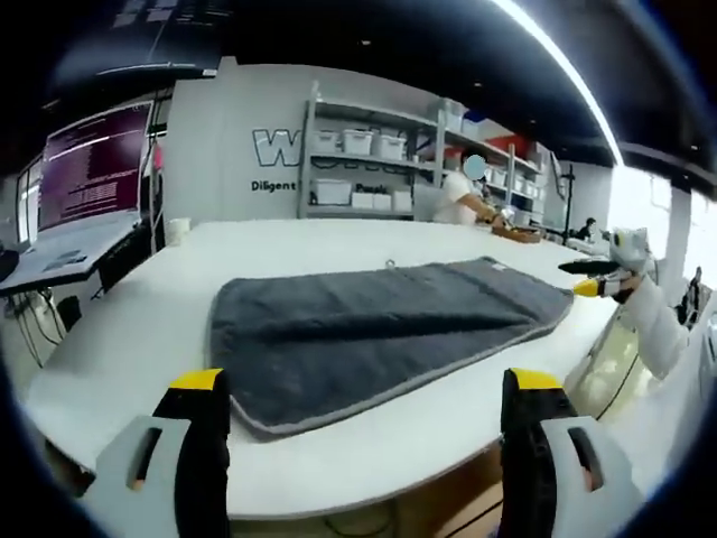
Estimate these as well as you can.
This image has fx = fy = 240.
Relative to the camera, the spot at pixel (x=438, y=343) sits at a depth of two hundred seventy-three millimetres.
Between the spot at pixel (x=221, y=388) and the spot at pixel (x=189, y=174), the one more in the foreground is the spot at pixel (x=221, y=388).
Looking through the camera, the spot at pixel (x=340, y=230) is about nine hundred fifty-one millimetres away.
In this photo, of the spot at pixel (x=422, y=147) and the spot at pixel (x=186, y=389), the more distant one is the spot at pixel (x=422, y=147).
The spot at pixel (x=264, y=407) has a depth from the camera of one hundred sixty-one millimetres.
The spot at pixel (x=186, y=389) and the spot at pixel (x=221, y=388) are twenty millimetres apart.
